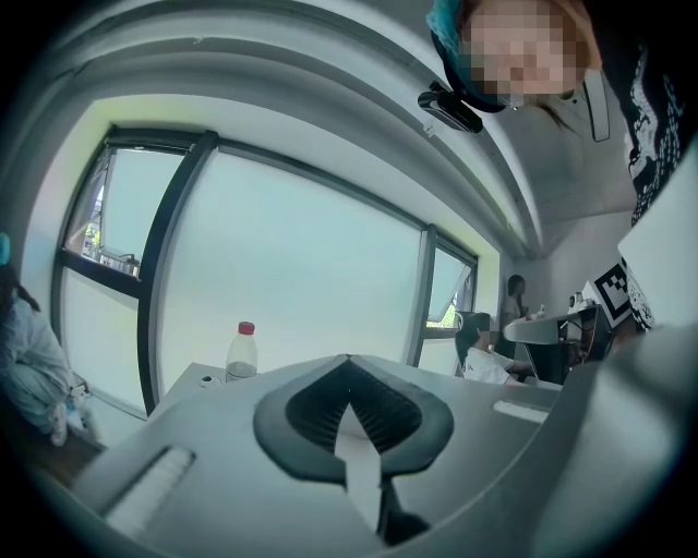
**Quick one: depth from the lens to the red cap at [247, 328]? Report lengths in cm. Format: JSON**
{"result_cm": 27.8}

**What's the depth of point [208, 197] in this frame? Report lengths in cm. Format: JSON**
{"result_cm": 64.8}

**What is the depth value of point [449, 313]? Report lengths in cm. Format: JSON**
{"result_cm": 166.2}

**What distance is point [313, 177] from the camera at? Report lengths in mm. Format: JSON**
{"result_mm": 865}

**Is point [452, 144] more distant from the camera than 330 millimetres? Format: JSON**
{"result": true}

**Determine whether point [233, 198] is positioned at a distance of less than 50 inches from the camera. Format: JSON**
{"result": true}

